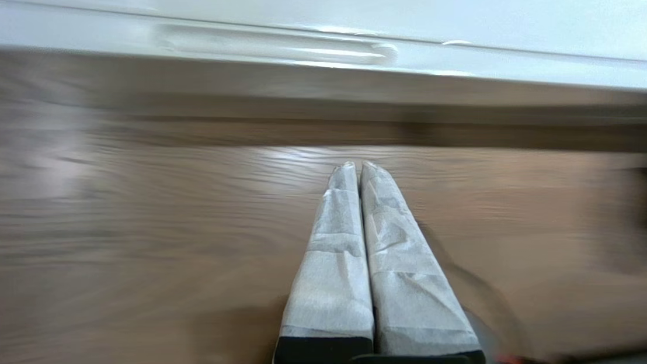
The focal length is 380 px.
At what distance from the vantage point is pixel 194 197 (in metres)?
0.790

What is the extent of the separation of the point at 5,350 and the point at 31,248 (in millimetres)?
200

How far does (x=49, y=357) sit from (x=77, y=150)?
0.408 meters

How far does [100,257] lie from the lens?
0.743 metres

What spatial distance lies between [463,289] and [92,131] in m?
0.937

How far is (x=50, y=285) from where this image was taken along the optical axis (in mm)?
720

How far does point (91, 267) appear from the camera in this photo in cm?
73.9

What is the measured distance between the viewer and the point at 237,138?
809 mm

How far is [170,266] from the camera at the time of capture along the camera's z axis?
782mm

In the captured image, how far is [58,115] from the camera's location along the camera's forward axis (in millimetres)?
711

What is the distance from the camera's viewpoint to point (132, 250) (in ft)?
2.492

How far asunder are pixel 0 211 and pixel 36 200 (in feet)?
0.195

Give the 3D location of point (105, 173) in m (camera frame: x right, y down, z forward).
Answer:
(-0.424, -0.016, 0.739)

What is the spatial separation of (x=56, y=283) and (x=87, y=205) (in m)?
0.160

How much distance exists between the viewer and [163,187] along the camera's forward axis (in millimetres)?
771

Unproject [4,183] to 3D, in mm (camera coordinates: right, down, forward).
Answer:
(-582, 2, 691)

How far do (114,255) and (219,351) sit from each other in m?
0.303

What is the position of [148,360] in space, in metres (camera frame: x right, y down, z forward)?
(-0.364, 0.373, 0.778)
